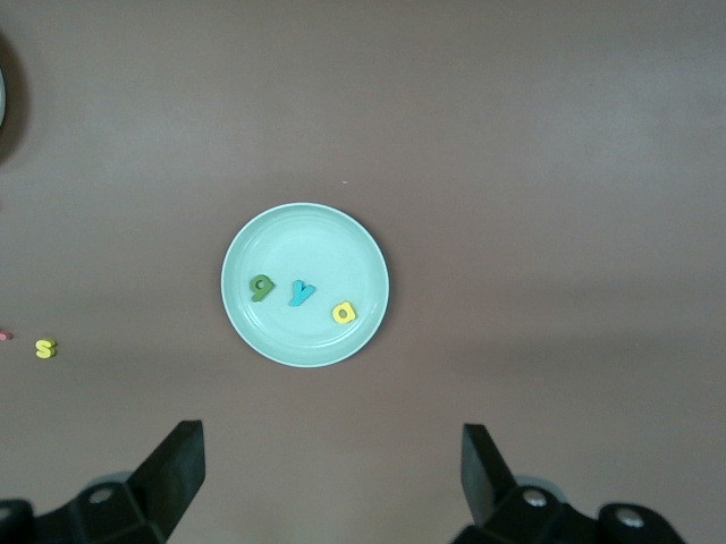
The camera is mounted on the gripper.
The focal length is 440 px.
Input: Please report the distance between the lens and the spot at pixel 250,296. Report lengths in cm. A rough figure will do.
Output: 54 cm
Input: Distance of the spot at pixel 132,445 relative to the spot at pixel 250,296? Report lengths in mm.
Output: 278 mm
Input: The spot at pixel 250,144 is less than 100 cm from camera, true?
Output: Yes
